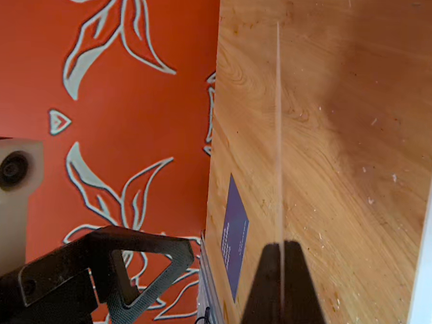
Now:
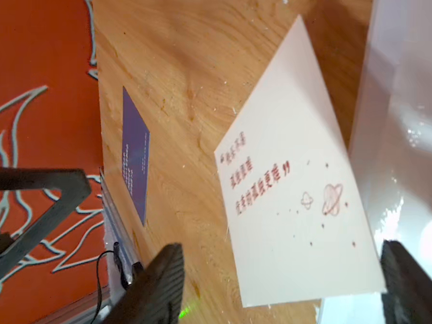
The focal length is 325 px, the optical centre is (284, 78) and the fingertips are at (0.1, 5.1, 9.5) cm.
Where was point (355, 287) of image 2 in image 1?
out of view
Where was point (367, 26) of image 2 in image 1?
[422, 223]
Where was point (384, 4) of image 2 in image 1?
out of view
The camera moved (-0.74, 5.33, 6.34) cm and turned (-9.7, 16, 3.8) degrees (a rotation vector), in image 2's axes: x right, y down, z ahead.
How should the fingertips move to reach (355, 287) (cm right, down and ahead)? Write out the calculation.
Match in image 1: out of view, so can't triangulate
Depth ~ 10.5 cm
Right of the camera ~ 2.3 cm
Down from the camera ~ 6.3 cm
Offset = (right, down, depth) - fingertips = (2.3, 6.3, 10.5) - (0.1, 5.1, 9.5) = (2.2, 1.2, 1.0) cm
Between the fingers? maybe
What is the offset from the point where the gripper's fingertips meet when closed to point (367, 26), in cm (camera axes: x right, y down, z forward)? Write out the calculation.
Match in image 1: (422, 223)
Lens distortion: small, but non-square pixels can throw off triangulation
Depth ~ 12.7 cm
Right of the camera = (x - centre x) * depth / focal length = (367 - 284) * 12.7 / 325 = 3.2 cm
Down from the camera = (y - centre y) * depth / focal length = (26 - 78) * 12.7 / 325 = -2.0 cm
Offset = (right, down, depth) - fingertips = (3.2, -2.0, 12.7) - (0.1, 5.1, 9.5) = (3.1, -7.1, 3.2) cm
Between the fingers? no
